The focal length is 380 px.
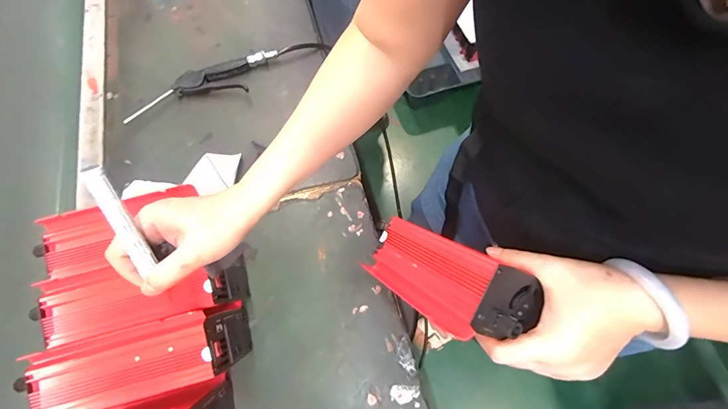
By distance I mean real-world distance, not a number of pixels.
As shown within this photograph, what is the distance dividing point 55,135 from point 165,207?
948 mm

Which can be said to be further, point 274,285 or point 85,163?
point 85,163

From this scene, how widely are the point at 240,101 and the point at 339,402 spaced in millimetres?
492

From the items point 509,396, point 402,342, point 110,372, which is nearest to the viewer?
point 110,372

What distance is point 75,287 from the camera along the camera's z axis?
1.265ft

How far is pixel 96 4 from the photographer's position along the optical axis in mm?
740

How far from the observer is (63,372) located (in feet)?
1.170

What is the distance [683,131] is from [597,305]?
0.156 meters

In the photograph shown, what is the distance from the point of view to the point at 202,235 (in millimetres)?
310

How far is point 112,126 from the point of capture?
62.3cm

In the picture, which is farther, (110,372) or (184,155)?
(184,155)

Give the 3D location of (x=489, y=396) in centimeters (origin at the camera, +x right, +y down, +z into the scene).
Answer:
(37.3, 56.9, 112.5)

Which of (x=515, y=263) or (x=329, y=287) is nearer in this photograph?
(x=515, y=263)

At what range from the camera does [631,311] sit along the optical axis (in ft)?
0.921

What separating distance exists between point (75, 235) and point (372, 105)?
1.155 ft

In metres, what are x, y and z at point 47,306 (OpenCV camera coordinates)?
(-0.315, 0.102, 0.378)

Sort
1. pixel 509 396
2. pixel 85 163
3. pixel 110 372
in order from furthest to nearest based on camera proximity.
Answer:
pixel 509 396
pixel 85 163
pixel 110 372

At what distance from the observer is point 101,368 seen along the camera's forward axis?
0.361 metres

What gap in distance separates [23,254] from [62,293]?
0.662 metres

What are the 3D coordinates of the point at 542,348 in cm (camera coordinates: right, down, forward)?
(13.8, 11.2, 29.4)

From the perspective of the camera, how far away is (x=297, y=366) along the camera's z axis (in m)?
0.491

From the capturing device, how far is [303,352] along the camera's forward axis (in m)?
0.497

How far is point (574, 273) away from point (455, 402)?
97.3 cm
